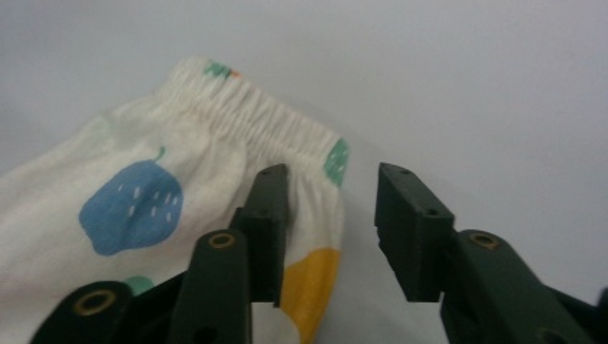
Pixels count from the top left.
Operator: What distance separates pixel column 277, row 53 from the camera?
Robot: 0.160 m.
Operator: Could you figure out which of pixel column 89, row 230 and pixel column 463, row 274 is farther away?
Robot: Pixel column 89, row 230.
Operator: Give me the depth of pixel column 290, row 142.
Robot: 0.100 m.
